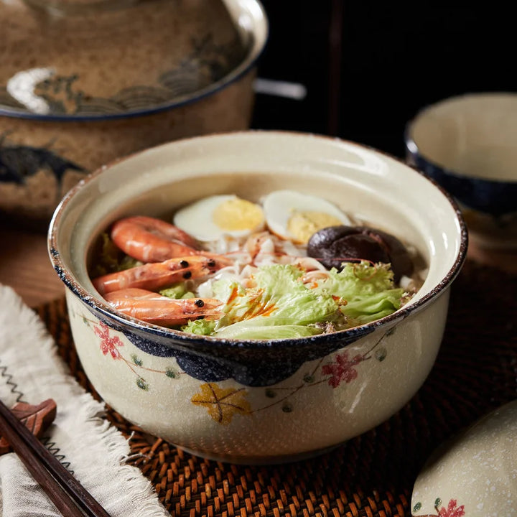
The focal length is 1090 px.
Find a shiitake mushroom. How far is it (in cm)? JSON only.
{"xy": [360, 248], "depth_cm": 59.9}
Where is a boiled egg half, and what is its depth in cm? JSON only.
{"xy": [220, 217], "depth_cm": 65.4}
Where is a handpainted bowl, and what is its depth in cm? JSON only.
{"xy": [258, 373], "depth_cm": 49.8}
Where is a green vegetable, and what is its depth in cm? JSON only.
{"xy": [302, 302], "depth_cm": 53.3}
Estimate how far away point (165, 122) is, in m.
0.679
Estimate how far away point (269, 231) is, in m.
0.661
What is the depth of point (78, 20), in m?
0.663
